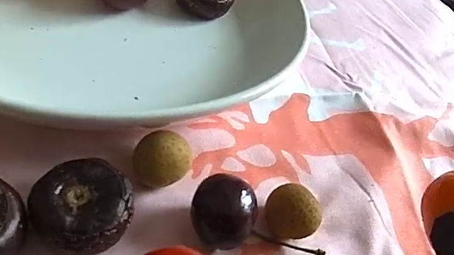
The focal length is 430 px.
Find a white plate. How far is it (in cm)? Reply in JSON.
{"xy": [99, 70], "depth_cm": 22.0}
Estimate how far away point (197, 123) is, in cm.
21.8
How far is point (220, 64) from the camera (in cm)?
24.1
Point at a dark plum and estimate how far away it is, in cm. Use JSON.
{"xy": [224, 211], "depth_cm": 16.7}
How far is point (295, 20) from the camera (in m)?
0.246
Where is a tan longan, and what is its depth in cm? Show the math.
Position in the image: (293, 210)
Opposite edges: (292, 183), (292, 240)
Size in pixels = 240 - 183 = 57 px
Actual size ≈ 2.5 cm
Depth = focal length × actual size / size in pixels = 430 × 2.5 / 57 = 18.9 cm
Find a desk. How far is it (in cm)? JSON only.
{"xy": [344, 125], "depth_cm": 24.2}
